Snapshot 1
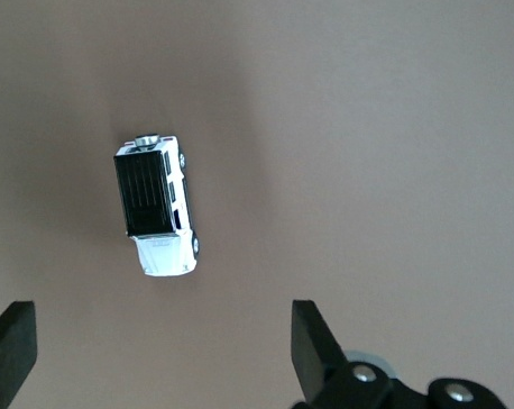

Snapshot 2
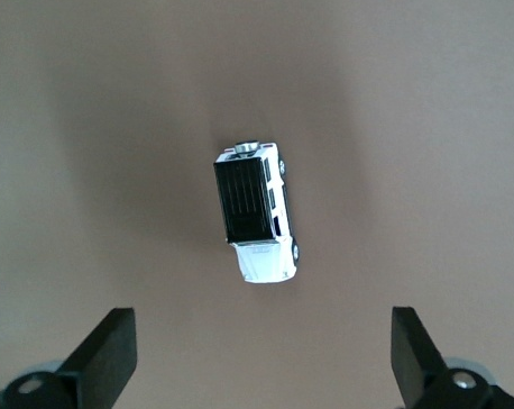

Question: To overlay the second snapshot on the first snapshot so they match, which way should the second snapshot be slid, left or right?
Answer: left

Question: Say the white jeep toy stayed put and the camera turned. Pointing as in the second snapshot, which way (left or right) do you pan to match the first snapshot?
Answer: right

